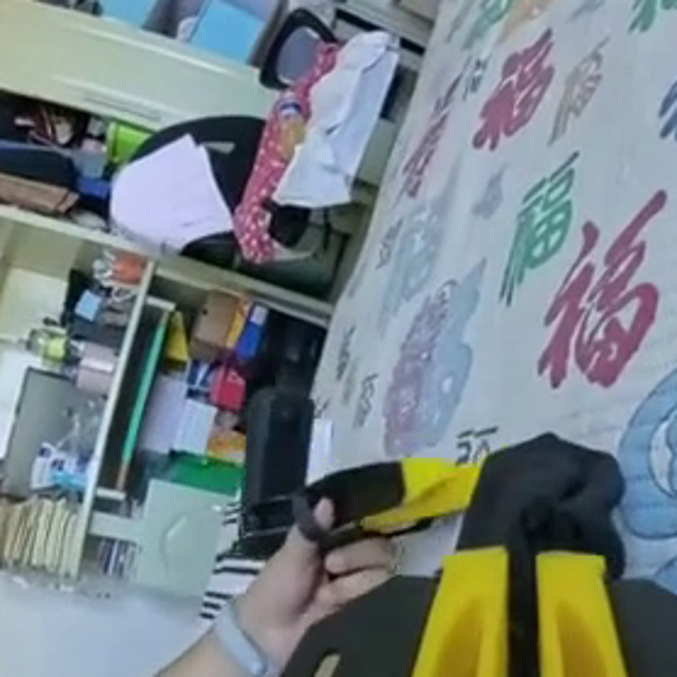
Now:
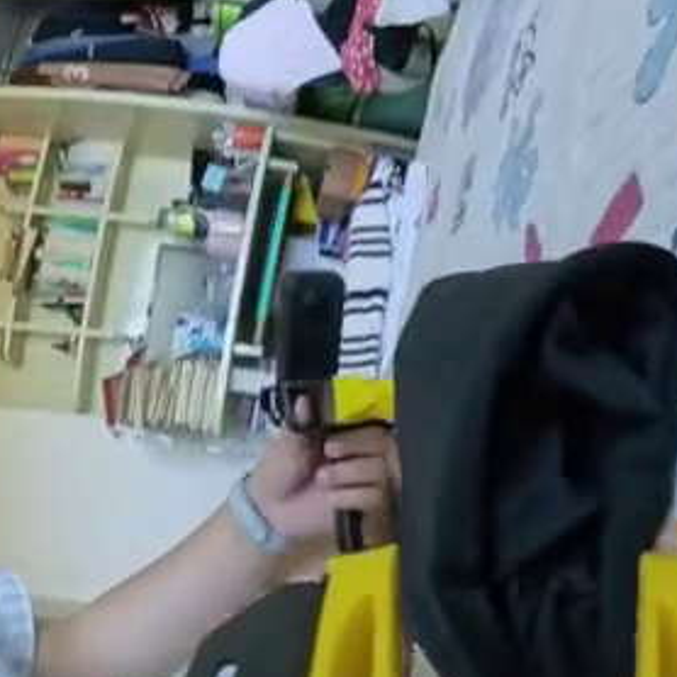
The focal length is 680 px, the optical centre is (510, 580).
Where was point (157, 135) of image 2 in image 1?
[35, 250]
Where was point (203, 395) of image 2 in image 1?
[62, 536]
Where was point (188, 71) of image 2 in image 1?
[76, 192]
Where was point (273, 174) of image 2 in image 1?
[150, 311]
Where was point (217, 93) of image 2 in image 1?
[102, 221]
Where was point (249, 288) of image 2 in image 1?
[116, 428]
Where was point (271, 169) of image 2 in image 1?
[148, 306]
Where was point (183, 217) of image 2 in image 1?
[54, 341]
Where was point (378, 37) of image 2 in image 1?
[275, 214]
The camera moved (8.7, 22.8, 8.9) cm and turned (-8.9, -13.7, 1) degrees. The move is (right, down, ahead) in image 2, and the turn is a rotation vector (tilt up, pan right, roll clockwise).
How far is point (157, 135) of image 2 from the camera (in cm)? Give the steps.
In image 1: (35, 250)
Lens distortion: too large to triangulate
Depth by eye ≈ 253.0 cm
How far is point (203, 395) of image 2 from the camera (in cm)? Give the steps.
In image 1: (62, 536)
Lens distortion: too large to triangulate
Depth by eye ≈ 273.9 cm
